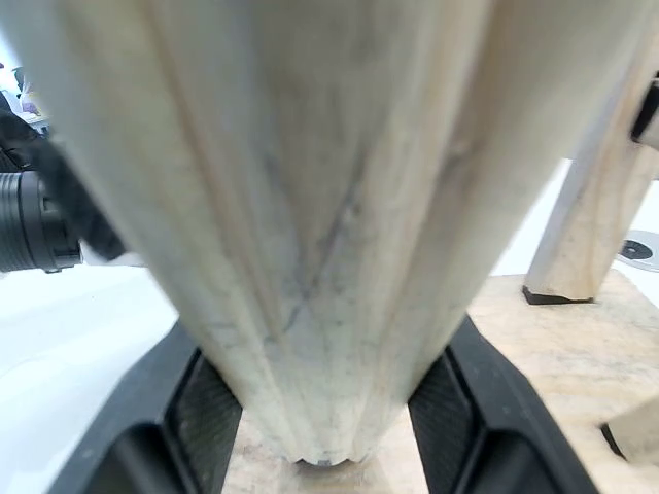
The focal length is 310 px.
Ranking the spot at (314, 382) and the spot at (589, 436) by depth, the farther comes out as the spot at (589, 436).
In the real scene, the spot at (608, 167) and the spot at (589, 436) are separated by fourteen centimetres, point to point.
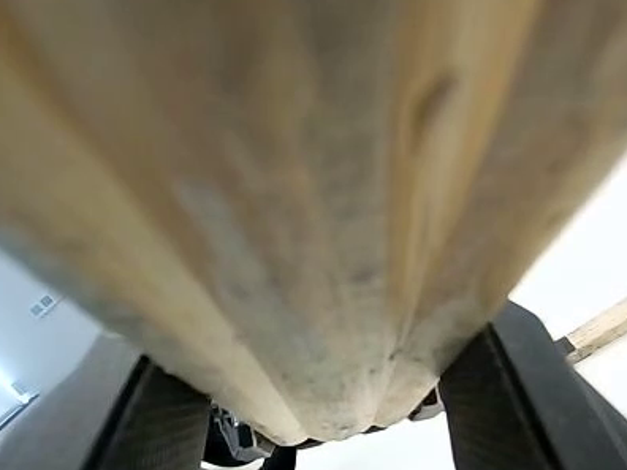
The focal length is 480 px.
Ranking the spot at (607, 241) and the spot at (608, 341) by depth, the farther comes out as the spot at (607, 241).
In the real scene, the spot at (608, 341) and the spot at (573, 140) are separated by thirty-seven centimetres, point to point.
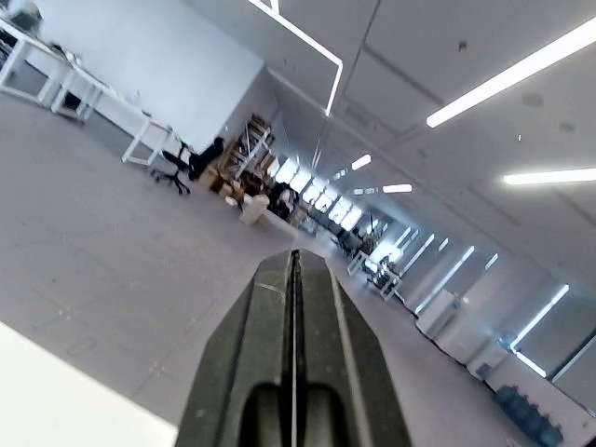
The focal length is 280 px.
Ranking the spot at (354, 327) and the spot at (277, 258) by depth, the farther comes out as the spot at (277, 258).
In the real scene, the spot at (90, 384) and the spot at (75, 342) are separated by ninety-seven centimetres, point to point.
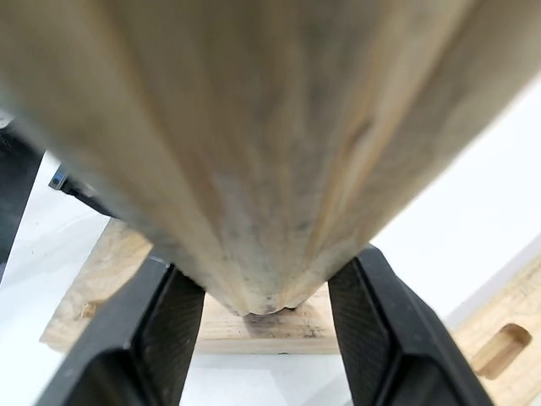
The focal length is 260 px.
Ranking the spot at (49, 13) and the spot at (384, 281) by depth, the farther comes out as the spot at (384, 281).
In the real scene, the spot at (49, 13) and the spot at (137, 288) are separated by five centimetres, point to point.
